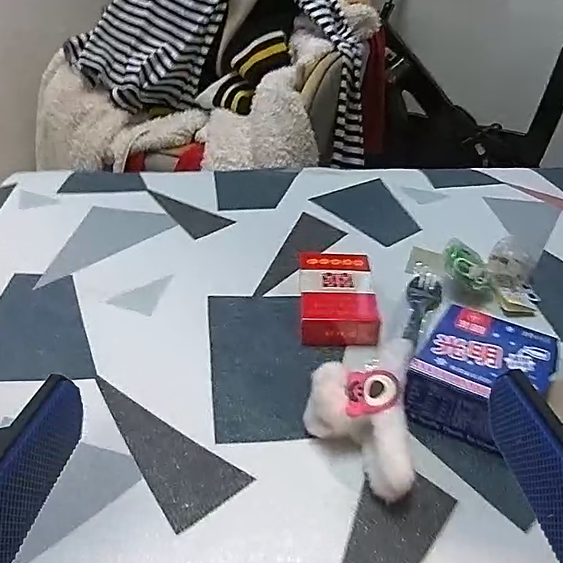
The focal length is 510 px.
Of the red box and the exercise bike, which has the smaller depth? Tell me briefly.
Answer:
It looks like the red box is nearer.
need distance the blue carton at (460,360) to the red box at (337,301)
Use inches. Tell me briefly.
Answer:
About 4.2 in, straight-line.
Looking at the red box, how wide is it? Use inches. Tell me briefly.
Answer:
I'd estimate 2.2 in.
